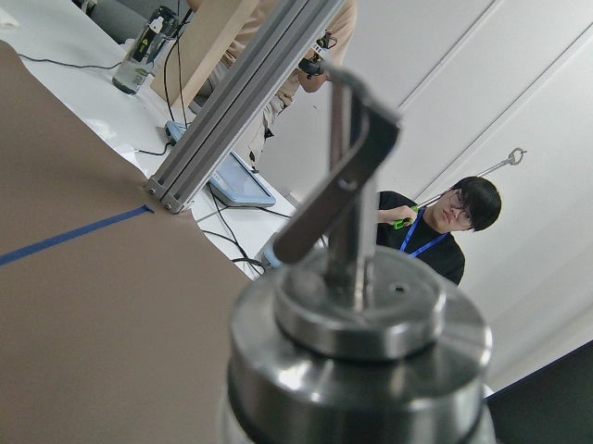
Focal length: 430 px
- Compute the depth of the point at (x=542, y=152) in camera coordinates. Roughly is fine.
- 88in.
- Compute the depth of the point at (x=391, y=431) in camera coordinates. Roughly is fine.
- 5in.
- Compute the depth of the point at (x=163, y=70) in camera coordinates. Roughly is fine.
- 49in.
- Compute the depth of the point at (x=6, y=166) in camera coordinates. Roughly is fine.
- 19in.
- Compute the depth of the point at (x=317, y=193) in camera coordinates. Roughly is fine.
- 6in.
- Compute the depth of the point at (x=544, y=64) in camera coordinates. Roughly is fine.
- 84in.
